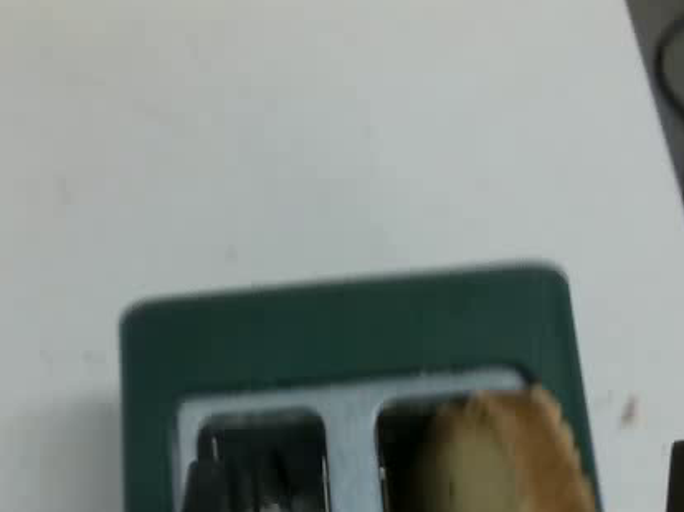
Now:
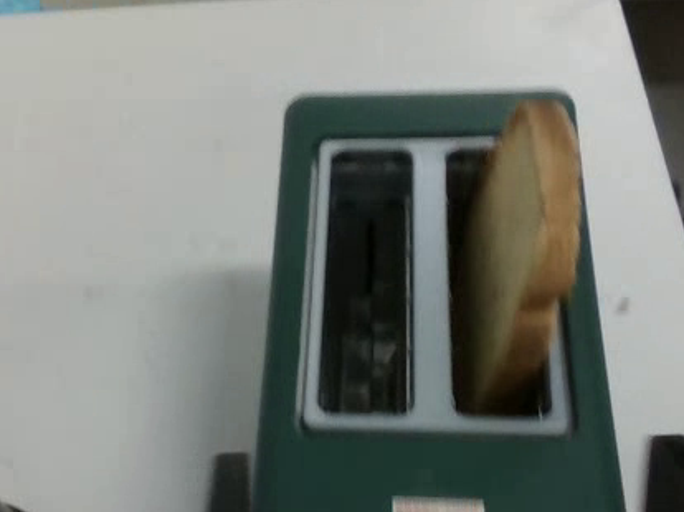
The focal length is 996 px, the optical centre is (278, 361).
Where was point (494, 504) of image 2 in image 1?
out of view
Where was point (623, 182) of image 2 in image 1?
[615, 207]
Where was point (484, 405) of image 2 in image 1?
out of view
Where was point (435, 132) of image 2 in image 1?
[356, 373]
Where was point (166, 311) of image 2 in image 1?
[23, 470]
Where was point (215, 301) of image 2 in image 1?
[88, 448]
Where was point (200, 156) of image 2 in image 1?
[43, 214]
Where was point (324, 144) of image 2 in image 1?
[185, 405]
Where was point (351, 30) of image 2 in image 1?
out of view
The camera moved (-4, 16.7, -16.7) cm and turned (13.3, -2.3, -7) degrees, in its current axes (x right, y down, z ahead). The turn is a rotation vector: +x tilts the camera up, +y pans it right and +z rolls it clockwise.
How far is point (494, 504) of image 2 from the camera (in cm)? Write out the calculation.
Match in image 1: out of view, so can't triangulate
Estimated depth ~ 33.8 cm
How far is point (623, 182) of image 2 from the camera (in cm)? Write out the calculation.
Match in image 1: (615, 207)
Lens distortion: small
Corrected for the turn = (615, 207) rotated by (-13.3, 2.3, 7) degrees = (661, 484)
Shift in y = 484 - 182 = 302 px
Pixels from centre = 484 - 361 = 123 px
Depth = (focal length * move down - pixels from centre * move ahead) / shift = (996 * 16.7 - 123 * (-16.7)) / 302 = (16633.2 - (-2054.1)) / 302 = 18687.3 / 302 = 61.9 cm
